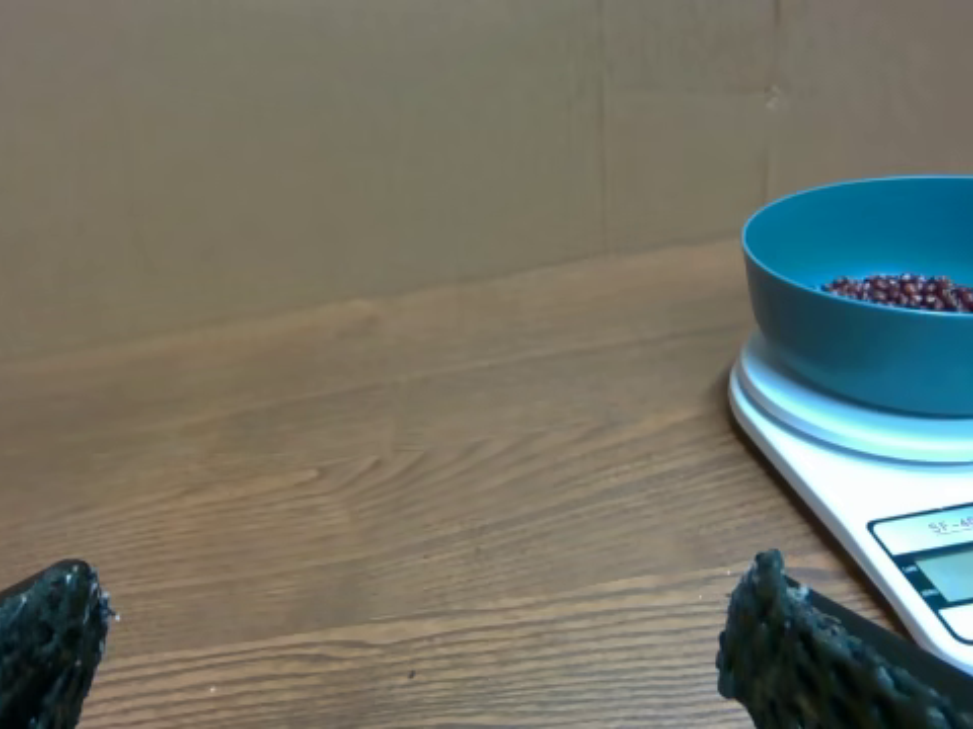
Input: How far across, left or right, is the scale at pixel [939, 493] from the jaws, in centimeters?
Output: The off-center distance of the scale at pixel [939, 493] from the gripper centerline is 21.6cm right.
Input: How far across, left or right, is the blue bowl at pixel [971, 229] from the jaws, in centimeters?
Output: The off-center distance of the blue bowl at pixel [971, 229] from the gripper centerline is 29.9cm right.
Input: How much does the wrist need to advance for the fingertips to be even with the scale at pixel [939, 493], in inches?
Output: Only counting the approach direction, the scale at pixel [939, 493] is forward of the fingertip plane by 6.0in.
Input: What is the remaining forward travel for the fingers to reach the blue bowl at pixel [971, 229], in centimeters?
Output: The remaining forward travel before the fingers are even with the blue bowl at pixel [971, 229] is 28.4cm.
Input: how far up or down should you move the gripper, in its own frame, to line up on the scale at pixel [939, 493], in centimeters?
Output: The up/down move of the end effector in its own frame that lines it up with the scale at pixel [939, 493] is 9.6cm down.
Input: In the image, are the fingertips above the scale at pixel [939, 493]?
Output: No.
